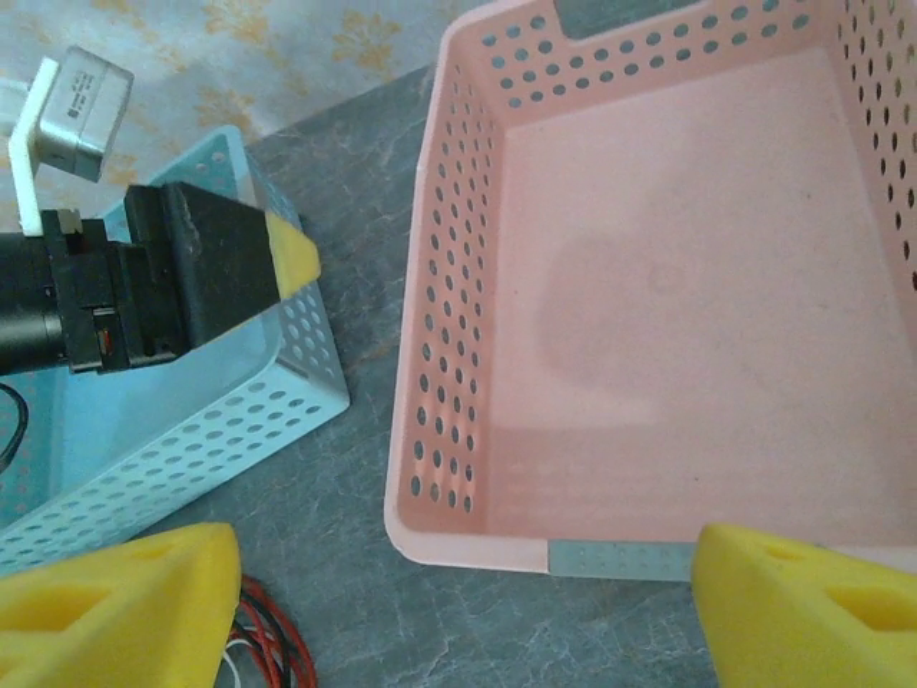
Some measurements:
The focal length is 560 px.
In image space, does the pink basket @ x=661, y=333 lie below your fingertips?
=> no
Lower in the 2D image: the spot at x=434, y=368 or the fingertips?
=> the fingertips
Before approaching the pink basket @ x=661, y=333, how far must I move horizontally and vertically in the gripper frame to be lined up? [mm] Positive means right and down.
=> 99, 48
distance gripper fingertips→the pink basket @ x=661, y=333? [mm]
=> 216
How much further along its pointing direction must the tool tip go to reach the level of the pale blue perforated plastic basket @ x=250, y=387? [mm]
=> 175
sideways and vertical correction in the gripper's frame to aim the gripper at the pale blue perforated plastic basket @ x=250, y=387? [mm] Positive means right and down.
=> -109, 73
